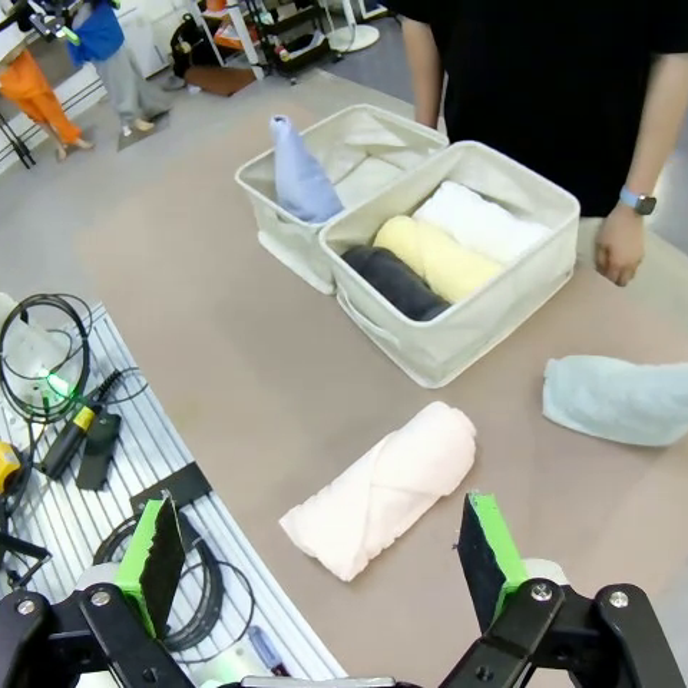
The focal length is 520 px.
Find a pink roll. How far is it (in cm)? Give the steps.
Location: (359, 515)
Edges: (308, 555), (468, 418)
Apparent size = √((468 − 308)² + (555 − 418)²) = 211 px
Physical size ≈ 22.2 cm
Depth = focal length × physical size ÷ apparent size = 520 × 22.2 ÷ 211 = 54.7 cm
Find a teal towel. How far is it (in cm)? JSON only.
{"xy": [604, 397], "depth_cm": 50.2}
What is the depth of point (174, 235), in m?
0.952
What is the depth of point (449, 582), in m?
0.518
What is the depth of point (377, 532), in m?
0.512
